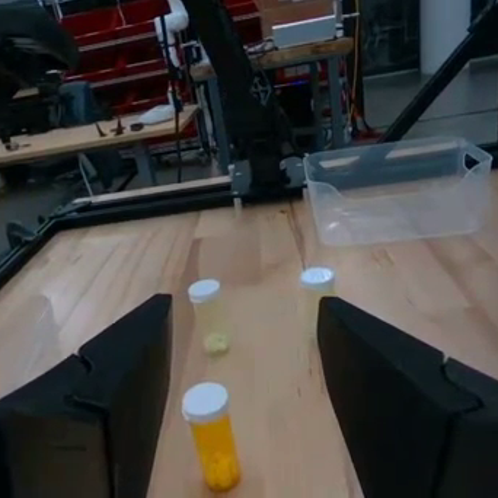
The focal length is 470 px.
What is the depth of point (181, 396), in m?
0.36
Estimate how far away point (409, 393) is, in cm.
6.9
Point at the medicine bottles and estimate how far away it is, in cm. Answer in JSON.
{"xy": [208, 436], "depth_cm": 26.6}
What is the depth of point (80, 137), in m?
2.44
